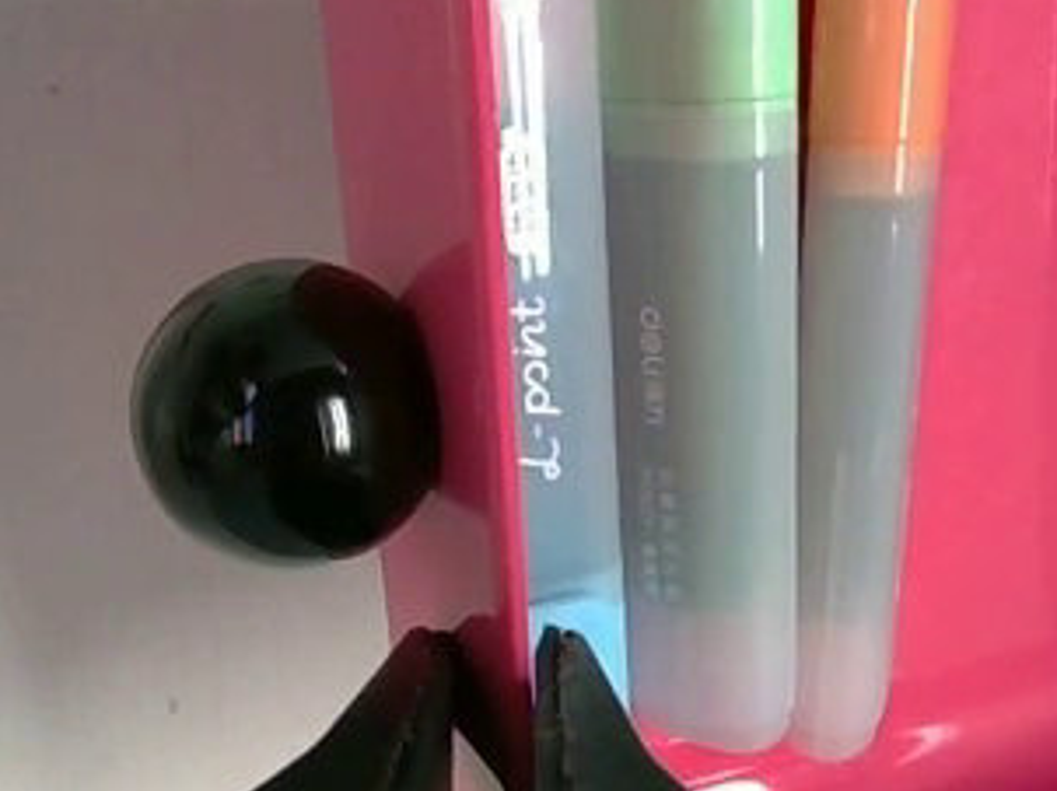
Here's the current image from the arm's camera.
width of the black knob at (281, 404) - 3.0 cm.
